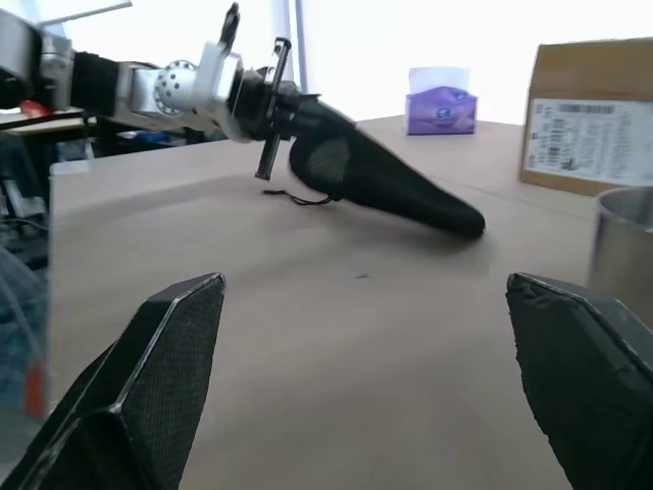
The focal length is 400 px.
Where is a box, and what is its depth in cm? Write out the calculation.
Position in the image: (588, 133)
Edge pixels: (586, 42), (586, 194)
Size in the image = 194 - 42 = 152 px
True size ≈ 13.9 cm
Depth = focal length · true size / size in the image = 400 · 13.9 / 152 = 36.6 cm
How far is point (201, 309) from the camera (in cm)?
8.5
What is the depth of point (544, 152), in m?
0.409
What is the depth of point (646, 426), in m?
0.056
